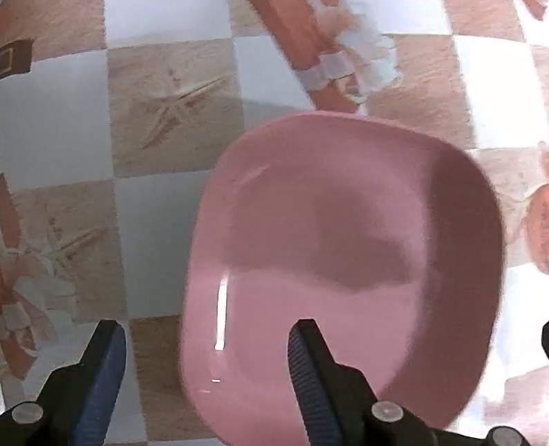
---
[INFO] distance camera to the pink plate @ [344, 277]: 18.9 cm.
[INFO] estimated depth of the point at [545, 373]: 21.2 cm.
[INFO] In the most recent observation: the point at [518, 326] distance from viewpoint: 21.0 cm.
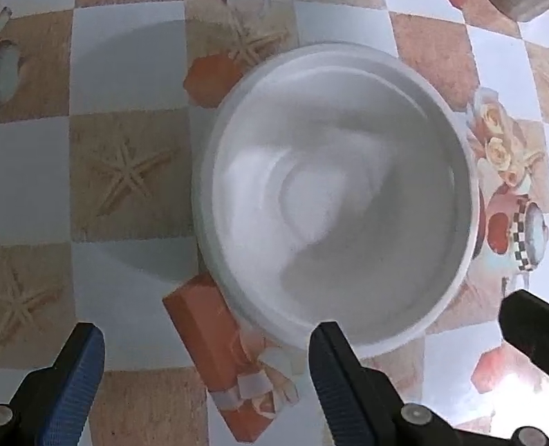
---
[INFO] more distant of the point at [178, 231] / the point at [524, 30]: The point at [524, 30].
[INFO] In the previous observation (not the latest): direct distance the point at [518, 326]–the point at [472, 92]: 13.1 cm.
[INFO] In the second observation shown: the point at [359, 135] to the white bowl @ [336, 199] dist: 3.5 cm.
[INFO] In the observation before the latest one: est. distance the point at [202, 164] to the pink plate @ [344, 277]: 8.2 cm.
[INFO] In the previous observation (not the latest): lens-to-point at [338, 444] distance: 7.3 cm.
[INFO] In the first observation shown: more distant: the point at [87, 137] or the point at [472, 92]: The point at [472, 92].
